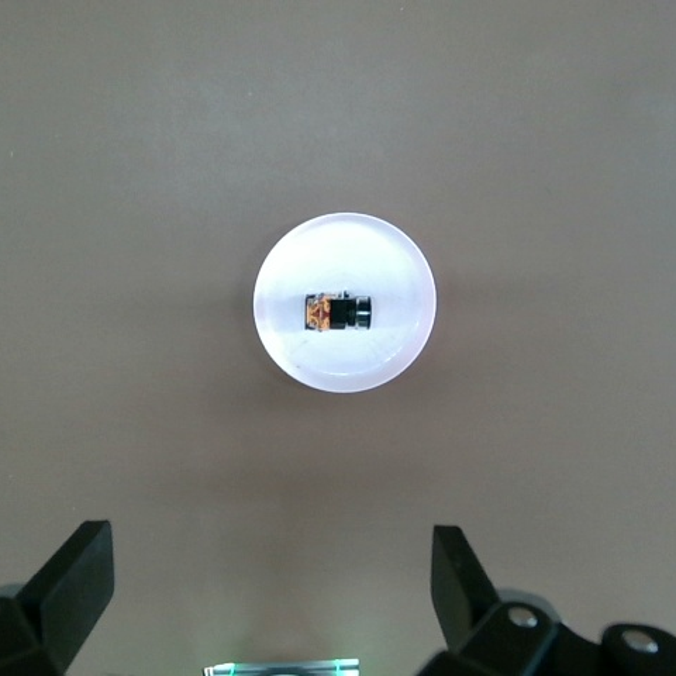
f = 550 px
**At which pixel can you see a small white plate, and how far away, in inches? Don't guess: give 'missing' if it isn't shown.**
(345, 362), 23 inches

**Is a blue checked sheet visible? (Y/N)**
N

